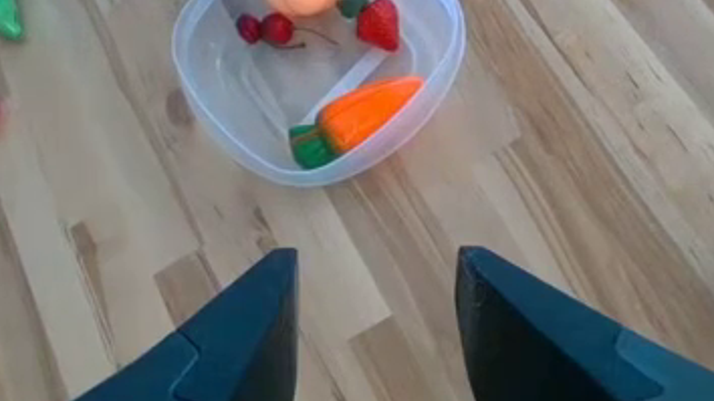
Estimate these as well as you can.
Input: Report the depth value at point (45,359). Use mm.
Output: Roughly 445 mm from the viewpoint.
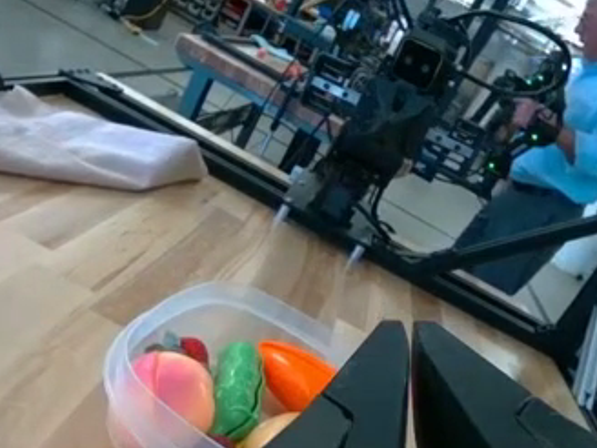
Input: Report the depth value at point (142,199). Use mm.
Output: Roughly 581 mm from the viewpoint.
